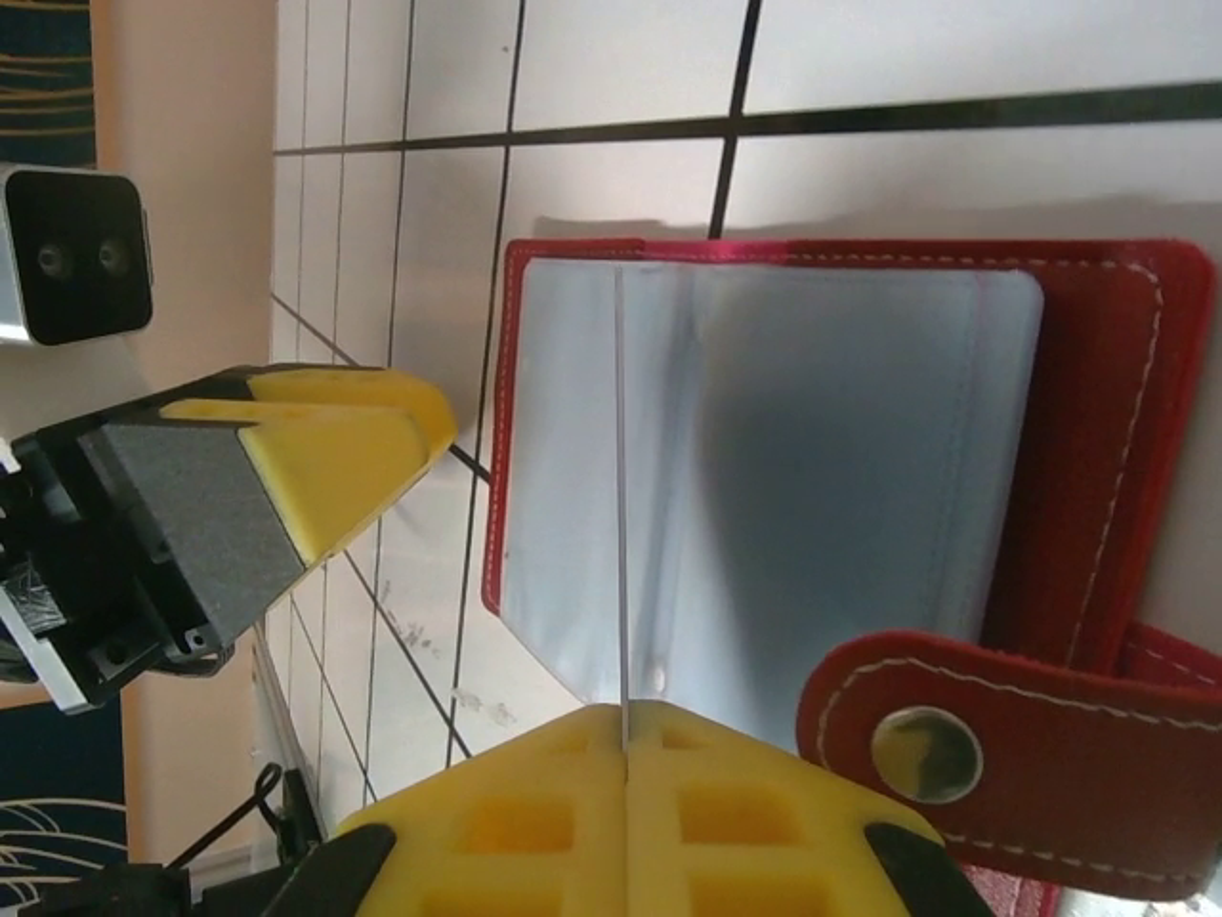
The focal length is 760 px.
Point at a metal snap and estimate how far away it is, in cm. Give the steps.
Position in the image: (925, 753)
Opposite edges: (871, 755), (982, 755)
Span in the image = 982 − 871 = 111 px
Real span ≈ 1.1 cm
Distance = focal length × real span ÷ span in the image = 760 × 1.1 ÷ 111 = 7.5 cm
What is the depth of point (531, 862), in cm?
5.9
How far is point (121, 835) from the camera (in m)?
0.712
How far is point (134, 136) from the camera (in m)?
0.542
